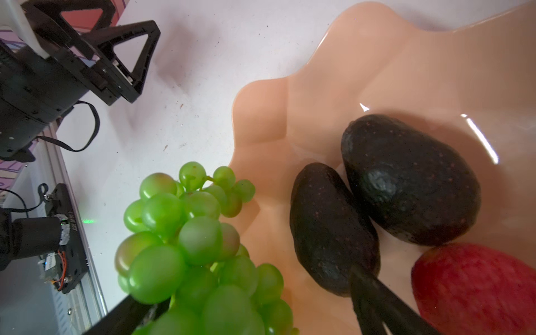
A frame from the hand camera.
1. What's the left-right and up-down distance between where the gripper is pointing and the bowl at (319, 86) (cm)?
Right by 5.0 centimeters; up by 7.2 centimeters.
2. Along the gripper's pointing direction, how far is the fingertip plane from the bowl at (319, 86) (cm)?
Approx. 10.4 centimeters.
